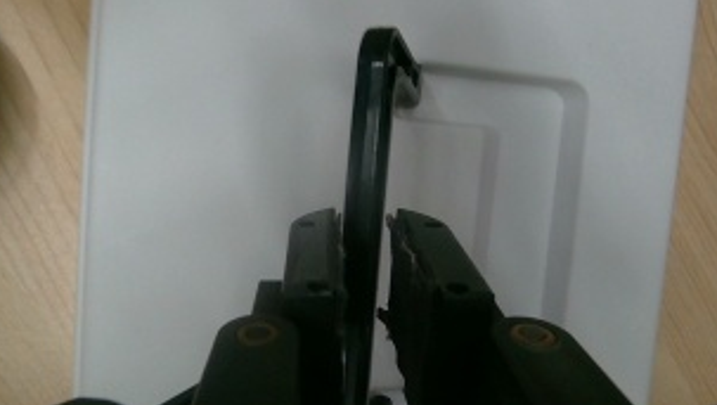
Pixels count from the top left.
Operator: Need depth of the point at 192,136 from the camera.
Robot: 13.8cm.
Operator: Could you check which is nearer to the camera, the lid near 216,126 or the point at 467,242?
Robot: The lid near 216,126.
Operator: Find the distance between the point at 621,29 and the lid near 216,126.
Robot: 12.1cm.
